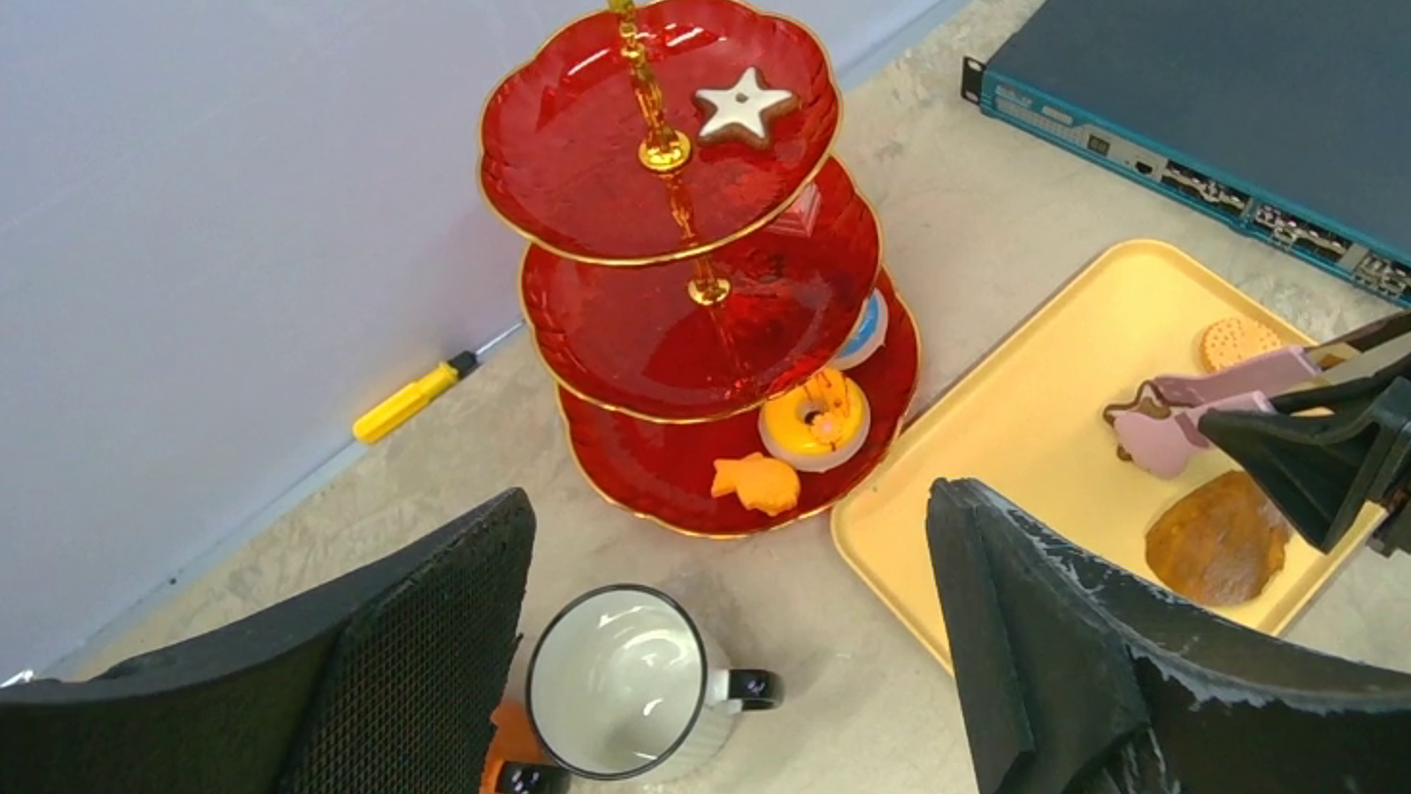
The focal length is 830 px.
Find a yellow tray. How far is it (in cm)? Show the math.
Pixel: (1036, 371)
Edge pixels: (987, 356), (1147, 525)
Apparent size = sqrt((1147 - 987)^2 + (525 - 356)^2) = 233 px
Actual size: about 13.9 cm
Distance from the camera = focal length * actual size / apparent size = 830 * 13.9 / 233 = 49.5 cm
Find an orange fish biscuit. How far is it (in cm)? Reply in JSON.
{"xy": [758, 482], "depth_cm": 50.1}
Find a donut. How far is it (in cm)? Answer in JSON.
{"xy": [815, 413], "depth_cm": 51.2}
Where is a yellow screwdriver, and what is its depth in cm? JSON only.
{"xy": [413, 399], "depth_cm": 59.0}
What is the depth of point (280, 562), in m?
0.544
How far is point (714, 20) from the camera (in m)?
0.376
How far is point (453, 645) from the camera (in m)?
0.109
